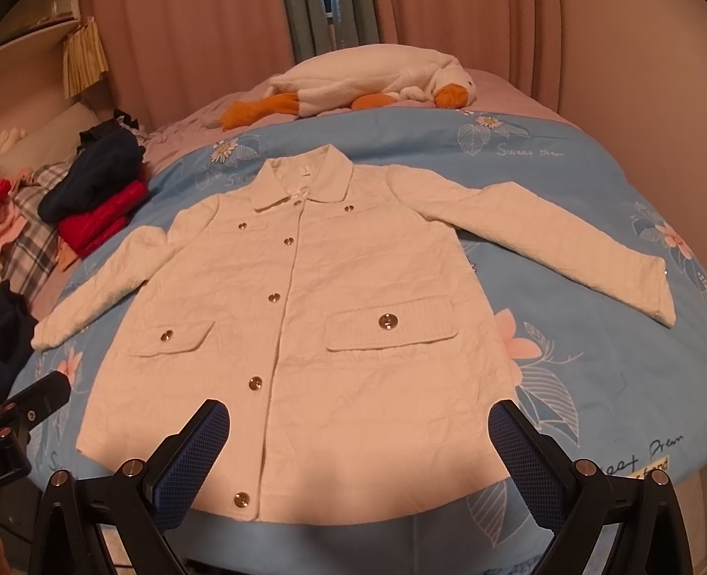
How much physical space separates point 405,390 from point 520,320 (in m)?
0.15

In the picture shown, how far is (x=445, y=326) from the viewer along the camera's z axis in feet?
0.94

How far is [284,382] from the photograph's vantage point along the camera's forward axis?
0.27m

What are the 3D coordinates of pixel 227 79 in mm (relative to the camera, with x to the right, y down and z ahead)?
(-599, -1003, 1144)

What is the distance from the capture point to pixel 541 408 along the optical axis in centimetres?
21.8

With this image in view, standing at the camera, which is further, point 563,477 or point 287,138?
point 287,138

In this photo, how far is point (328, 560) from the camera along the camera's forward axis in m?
0.15

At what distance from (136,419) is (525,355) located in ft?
1.33

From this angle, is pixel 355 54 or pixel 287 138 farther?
pixel 355 54

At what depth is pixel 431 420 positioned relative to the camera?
22.5cm

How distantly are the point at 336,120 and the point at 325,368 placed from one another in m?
0.55

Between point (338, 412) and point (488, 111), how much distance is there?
2.649 ft

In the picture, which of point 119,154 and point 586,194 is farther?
point 119,154

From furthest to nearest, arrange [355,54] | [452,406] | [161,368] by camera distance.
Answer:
[355,54], [161,368], [452,406]

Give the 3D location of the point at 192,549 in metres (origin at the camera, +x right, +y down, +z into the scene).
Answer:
(-0.137, 0.211, 0.160)

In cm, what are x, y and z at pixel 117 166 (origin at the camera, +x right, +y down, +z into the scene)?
(-58.0, -31.3, 55.9)

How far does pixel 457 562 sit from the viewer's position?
0.464ft

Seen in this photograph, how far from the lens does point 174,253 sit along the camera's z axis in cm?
44.1

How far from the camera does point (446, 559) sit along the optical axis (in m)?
0.14

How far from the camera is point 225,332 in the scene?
0.32 metres

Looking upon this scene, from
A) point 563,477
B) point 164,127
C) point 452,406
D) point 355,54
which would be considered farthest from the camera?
point 164,127

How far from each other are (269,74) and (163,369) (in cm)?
139.7

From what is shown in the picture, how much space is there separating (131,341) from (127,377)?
2.42 inches
